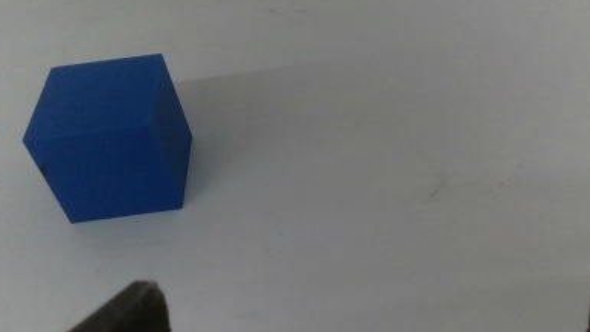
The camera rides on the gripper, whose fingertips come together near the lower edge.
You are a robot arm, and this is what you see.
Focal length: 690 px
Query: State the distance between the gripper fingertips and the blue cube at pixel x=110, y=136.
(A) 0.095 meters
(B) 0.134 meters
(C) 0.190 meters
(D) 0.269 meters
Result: (C)
